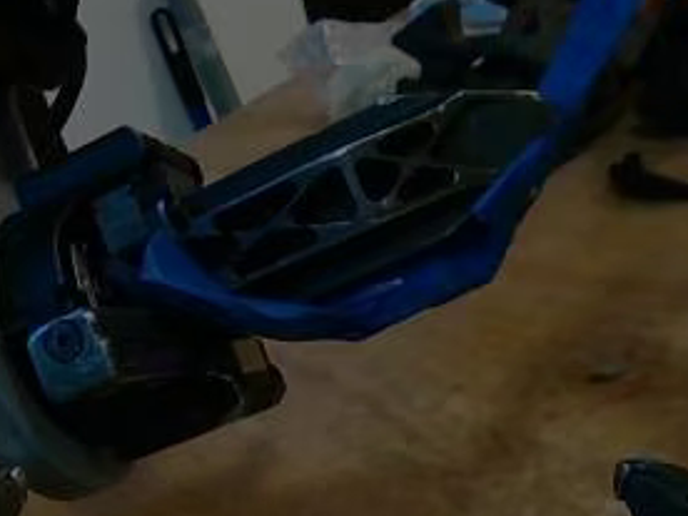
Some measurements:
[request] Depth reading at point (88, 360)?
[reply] ~16.9 cm
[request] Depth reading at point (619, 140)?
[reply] ~48.4 cm
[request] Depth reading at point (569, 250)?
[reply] ~43.3 cm
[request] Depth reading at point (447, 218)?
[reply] ~16.0 cm
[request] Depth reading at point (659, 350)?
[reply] ~34.4 cm
